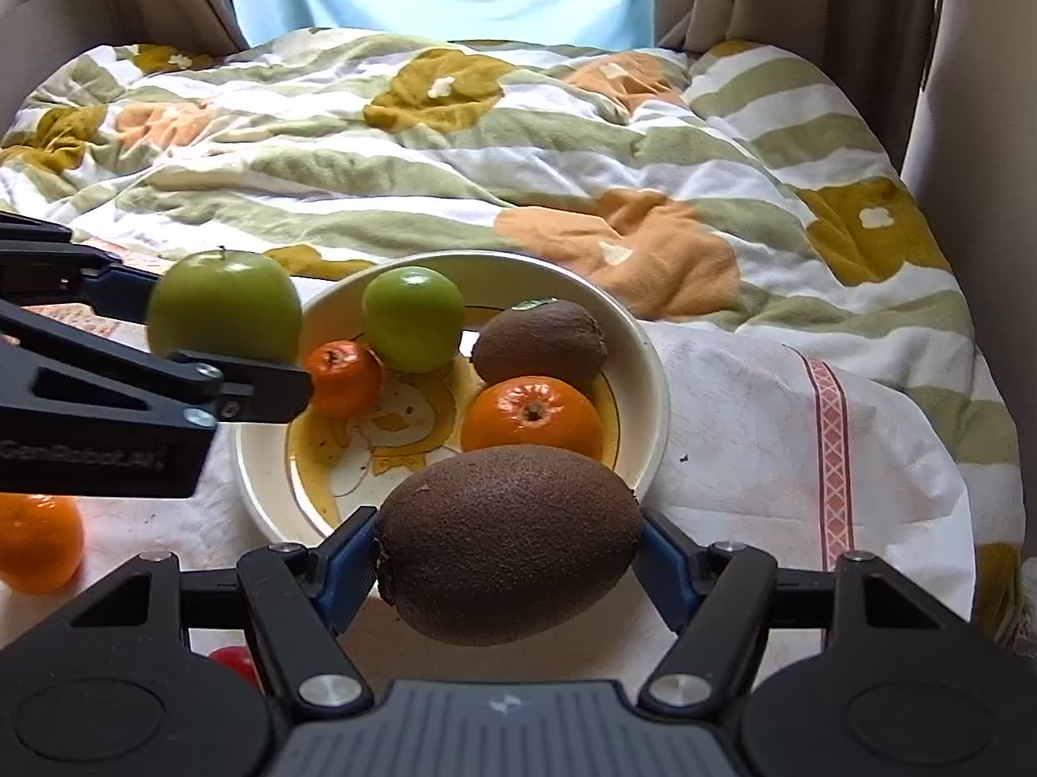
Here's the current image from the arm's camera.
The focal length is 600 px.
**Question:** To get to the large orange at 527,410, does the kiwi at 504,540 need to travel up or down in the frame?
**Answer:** Up.

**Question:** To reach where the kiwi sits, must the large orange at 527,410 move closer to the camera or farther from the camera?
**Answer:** Closer.

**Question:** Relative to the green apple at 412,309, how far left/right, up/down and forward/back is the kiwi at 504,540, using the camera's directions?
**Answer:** 4.3 cm to the right, 6.4 cm down, 16.9 cm back.

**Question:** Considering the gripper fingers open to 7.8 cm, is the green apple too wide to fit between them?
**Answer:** No.

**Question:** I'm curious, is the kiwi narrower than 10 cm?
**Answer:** Yes.

